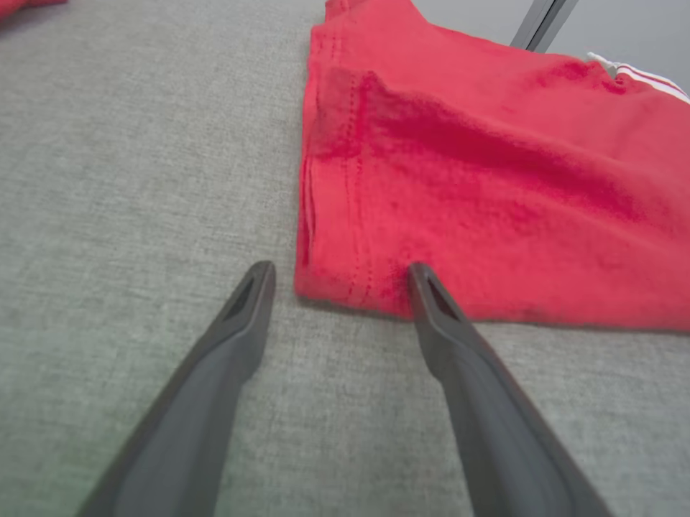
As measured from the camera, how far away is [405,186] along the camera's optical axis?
0.133 meters

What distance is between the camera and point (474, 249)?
0.408ft

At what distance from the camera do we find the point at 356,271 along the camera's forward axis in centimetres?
10.6

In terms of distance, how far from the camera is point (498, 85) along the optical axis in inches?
8.04

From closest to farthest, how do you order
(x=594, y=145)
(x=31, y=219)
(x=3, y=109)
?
1. (x=31, y=219)
2. (x=3, y=109)
3. (x=594, y=145)

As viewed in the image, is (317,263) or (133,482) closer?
(133,482)

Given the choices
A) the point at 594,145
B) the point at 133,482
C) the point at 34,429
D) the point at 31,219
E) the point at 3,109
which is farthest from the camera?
the point at 594,145

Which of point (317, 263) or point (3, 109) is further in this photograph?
point (3, 109)

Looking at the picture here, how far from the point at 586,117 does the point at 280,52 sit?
0.180 metres

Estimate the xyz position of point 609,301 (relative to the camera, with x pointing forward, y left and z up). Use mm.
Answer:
(118, -92, -15)

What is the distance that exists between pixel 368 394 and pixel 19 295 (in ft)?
0.308

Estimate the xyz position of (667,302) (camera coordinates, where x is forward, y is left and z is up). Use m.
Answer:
(0.122, -0.117, -0.016)

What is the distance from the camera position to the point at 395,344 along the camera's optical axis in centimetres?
10.1

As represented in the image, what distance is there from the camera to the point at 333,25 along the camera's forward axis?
19.4 cm

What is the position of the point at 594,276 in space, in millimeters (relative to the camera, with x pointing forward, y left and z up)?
(124, -90, -7)

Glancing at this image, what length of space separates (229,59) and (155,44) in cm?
3.6

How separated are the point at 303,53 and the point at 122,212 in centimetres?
13.6

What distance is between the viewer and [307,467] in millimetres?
82

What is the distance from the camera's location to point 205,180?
121 millimetres

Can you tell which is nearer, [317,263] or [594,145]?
[317,263]

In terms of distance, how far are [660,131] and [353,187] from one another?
0.214 meters

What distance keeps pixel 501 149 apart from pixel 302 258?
0.301 ft

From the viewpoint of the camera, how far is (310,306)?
0.102m
